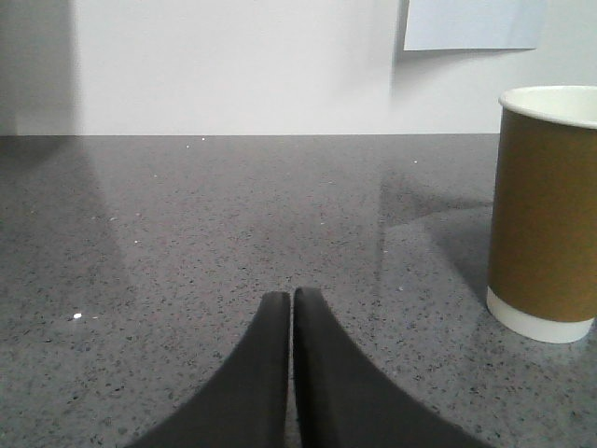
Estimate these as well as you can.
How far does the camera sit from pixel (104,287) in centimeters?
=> The range from the camera to pixel (104,287) is 29.5 cm.
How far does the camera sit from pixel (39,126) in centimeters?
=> The range from the camera to pixel (39,126) is 63.8 cm.
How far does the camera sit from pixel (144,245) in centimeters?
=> The range from the camera to pixel (144,245) is 34.5 cm.
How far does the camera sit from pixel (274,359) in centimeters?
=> The range from the camera to pixel (274,359) is 8.4 cm.
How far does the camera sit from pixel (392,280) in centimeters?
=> The range from the camera to pixel (392,280) is 30.5 cm.
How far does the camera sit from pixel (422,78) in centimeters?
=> The range from the camera to pixel (422,78) is 62.0 cm.
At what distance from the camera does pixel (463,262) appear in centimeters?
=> The estimated depth of pixel (463,262) from the camera is 32.6 cm.
